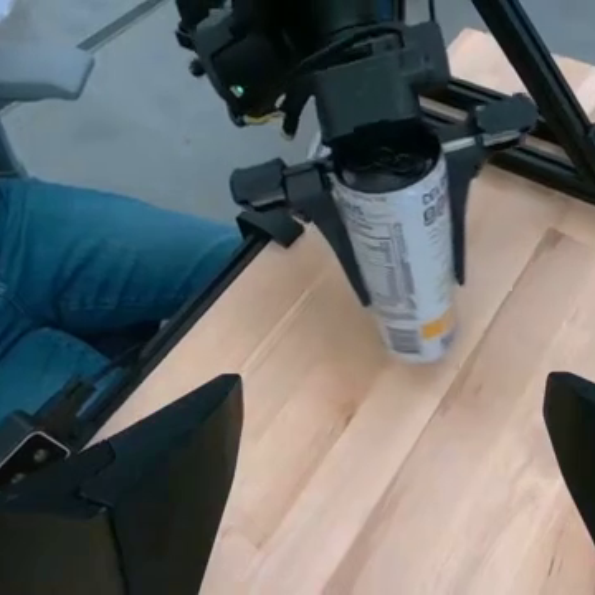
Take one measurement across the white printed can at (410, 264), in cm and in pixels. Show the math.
Actual size ~ 5.0 cm
Opposite edges: (362, 274), (451, 256)
Size in the image = sqrt((451 - 362)**2 + (274 - 256)**2) = 91 px
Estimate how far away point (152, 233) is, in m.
0.649
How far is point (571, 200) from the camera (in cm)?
46.9
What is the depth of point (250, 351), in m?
0.412
